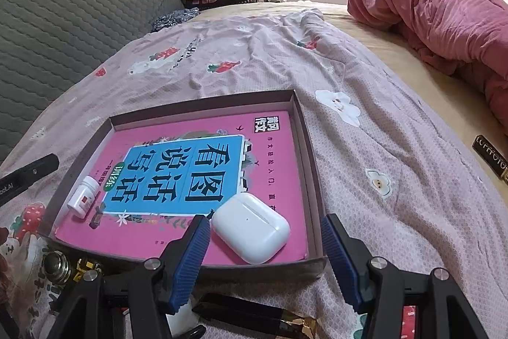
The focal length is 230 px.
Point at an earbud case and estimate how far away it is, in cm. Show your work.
Position in the image: (251, 227)
Opposite edges: (232, 250), (266, 204)
Size in the image = √((266 - 232)² + (250 - 204)²) = 57 px
True size ≈ 4.3 cm
Depth = focal length · true size / size in the image = 230 · 4.3 / 57 = 17.4 cm
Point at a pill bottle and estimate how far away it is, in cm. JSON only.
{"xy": [83, 193], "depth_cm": 19.2}
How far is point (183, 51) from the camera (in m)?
0.577
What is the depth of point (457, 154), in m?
0.229
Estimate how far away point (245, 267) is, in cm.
12.7
